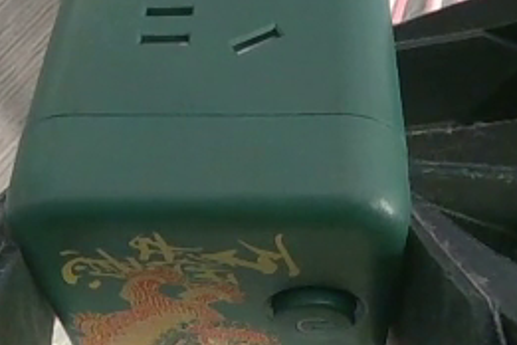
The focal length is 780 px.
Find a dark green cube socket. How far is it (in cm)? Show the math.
Pixel: (208, 199)
Edges: (18, 155), (405, 155)
Span in the image = 405 - 18 = 387 px
Real span ~ 5.3 cm
Depth = focal length * real span / span in the image = 780 * 5.3 / 387 = 10.7 cm
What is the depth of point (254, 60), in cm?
11.5
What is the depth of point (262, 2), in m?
0.123
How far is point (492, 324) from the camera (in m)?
0.082
